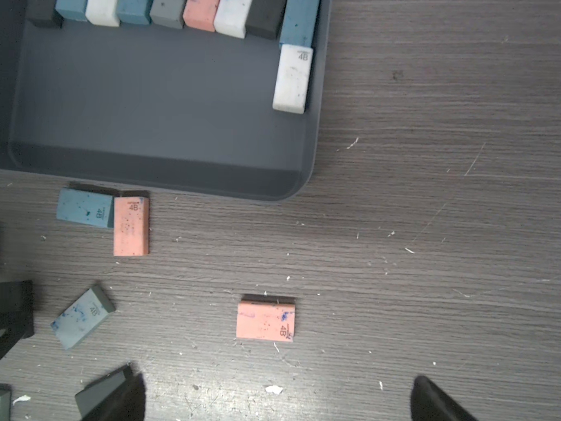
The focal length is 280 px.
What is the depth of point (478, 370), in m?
0.202
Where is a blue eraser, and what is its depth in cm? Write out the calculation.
Pixel: (82, 207)
Opposite edges: (58, 203), (112, 212)
Size in the image = √((112 - 58)² + (212 - 203)²) = 55 px
Physical size ≈ 4.6 cm
Distance = focal length · physical size / size in the image = 280 · 4.6 / 55 = 23.4 cm
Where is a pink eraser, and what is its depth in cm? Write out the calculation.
Pixel: (131, 208)
Opposite edges: (114, 226), (148, 226)
Size in the image = 148 - 114 = 34 px
Physical size ≈ 2.6 cm
Distance = focal length · physical size / size in the image = 280 · 2.6 / 34 = 21.4 cm
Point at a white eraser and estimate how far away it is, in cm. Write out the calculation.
Pixel: (294, 67)
Opposite edges: (277, 76), (309, 81)
Size in the image = √((309 - 277)² + (81 - 76)²) = 32 px
Physical size ≈ 2.5 cm
Distance = focal length · physical size / size in the image = 280 · 2.5 / 32 = 21.9 cm
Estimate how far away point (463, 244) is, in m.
0.207
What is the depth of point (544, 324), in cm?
20.0
